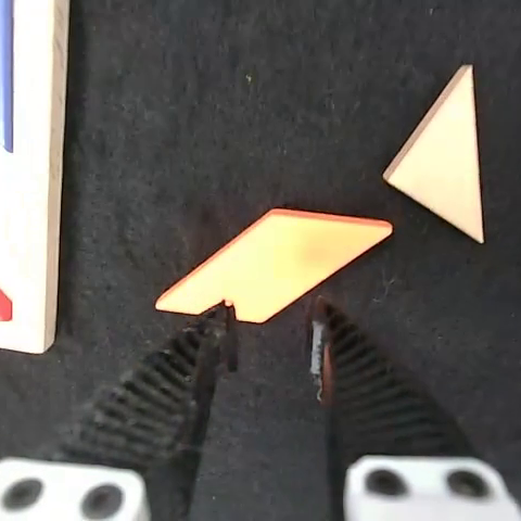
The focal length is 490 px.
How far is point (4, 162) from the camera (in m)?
0.142
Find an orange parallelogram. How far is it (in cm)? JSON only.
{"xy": [276, 264], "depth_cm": 14.5}
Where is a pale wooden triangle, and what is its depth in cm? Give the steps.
Location: (446, 162)
Edge pixels: (393, 159), (477, 153)
Apparent size = √((477 − 393)² + (159 − 153)²) = 84 px
Actual size ≈ 2.2 cm
Depth = focal length × actual size ÷ apparent size = 490 × 2.2 ÷ 84 = 12.8 cm
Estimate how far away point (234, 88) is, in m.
0.138
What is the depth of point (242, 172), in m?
0.146
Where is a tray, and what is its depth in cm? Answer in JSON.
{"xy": [38, 175], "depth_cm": 14.0}
